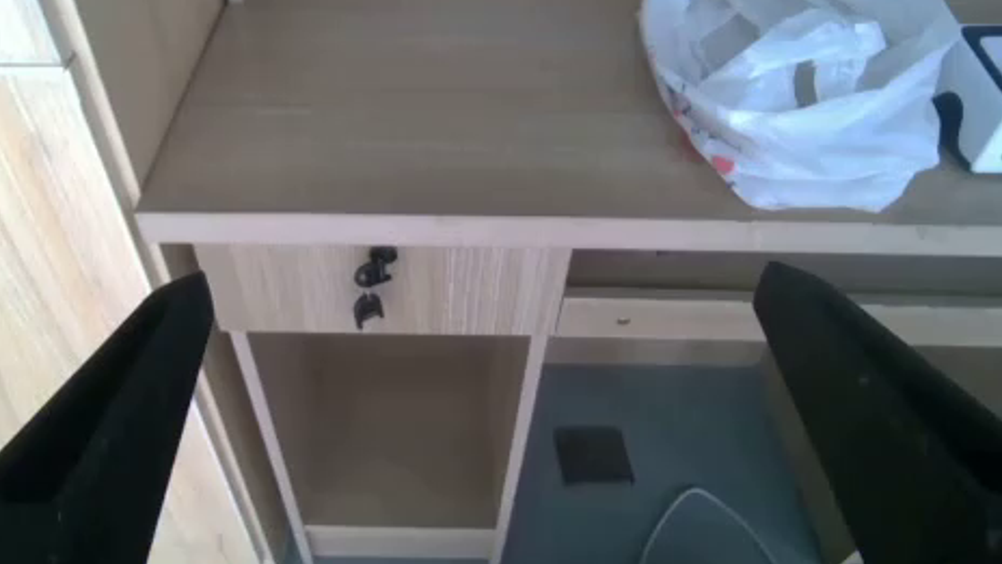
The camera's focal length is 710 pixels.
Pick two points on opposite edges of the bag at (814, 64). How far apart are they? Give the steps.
Actual size ≈ 20.2 cm
Opposite edges: (650, 62), (937, 67)
Size in pixels = √((937 - 650)² + (67 - 62)²) = 287 px
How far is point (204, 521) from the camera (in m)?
0.855
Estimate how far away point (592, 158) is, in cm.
55.2
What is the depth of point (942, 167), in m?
0.548
